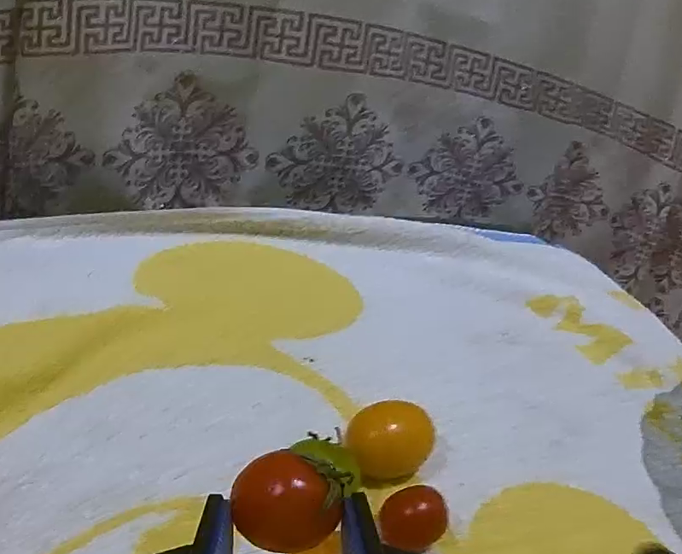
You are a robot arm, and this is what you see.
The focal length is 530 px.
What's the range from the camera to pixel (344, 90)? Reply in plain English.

Pixel (344, 90) lies at roughly 47.1 cm from the camera.

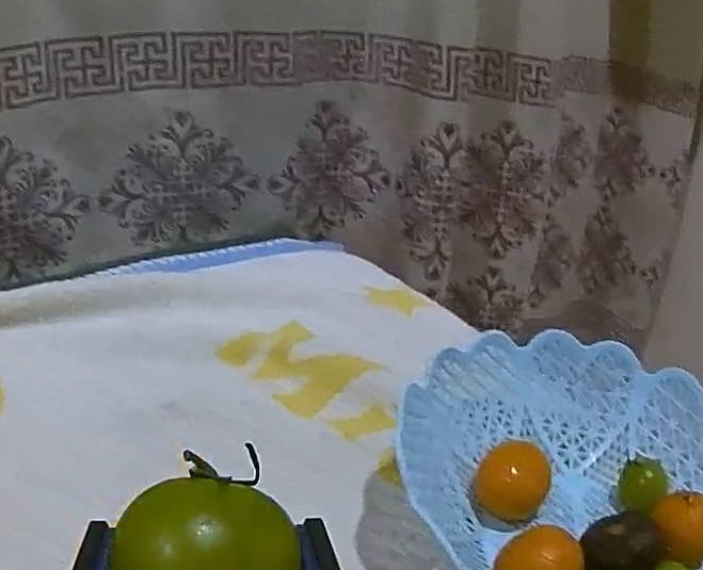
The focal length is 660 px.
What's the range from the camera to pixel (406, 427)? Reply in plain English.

Pixel (406, 427) lies at roughly 27.6 cm from the camera.

